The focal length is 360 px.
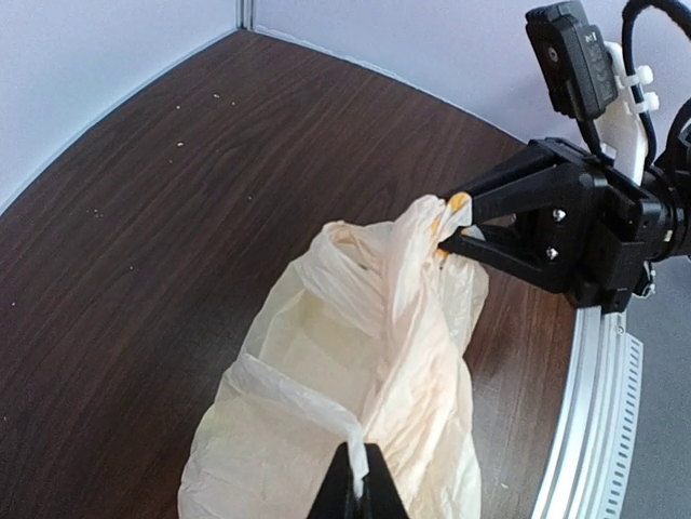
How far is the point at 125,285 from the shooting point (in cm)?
31.0

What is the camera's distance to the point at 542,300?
0.388 meters

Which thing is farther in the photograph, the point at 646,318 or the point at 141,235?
the point at 646,318

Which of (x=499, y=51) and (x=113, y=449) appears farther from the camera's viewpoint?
(x=499, y=51)

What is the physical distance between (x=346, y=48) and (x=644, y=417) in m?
0.771

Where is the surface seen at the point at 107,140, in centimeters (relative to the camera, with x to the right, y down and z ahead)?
(-33.8, -17.8, 39.7)

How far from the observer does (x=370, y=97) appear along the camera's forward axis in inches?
20.42

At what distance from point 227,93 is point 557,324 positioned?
0.543m

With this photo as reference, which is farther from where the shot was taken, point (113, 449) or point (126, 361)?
point (126, 361)

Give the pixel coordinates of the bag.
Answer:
(356, 357)

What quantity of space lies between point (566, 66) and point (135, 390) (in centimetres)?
37.2

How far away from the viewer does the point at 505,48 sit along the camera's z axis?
1.613ft

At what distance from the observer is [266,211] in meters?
0.381

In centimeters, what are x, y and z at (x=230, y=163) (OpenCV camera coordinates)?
(-14.8, -12.7, 40.5)

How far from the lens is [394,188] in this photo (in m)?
0.428

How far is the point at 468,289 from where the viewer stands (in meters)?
0.180

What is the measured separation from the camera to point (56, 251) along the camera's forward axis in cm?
31.0

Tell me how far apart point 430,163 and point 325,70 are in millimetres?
252
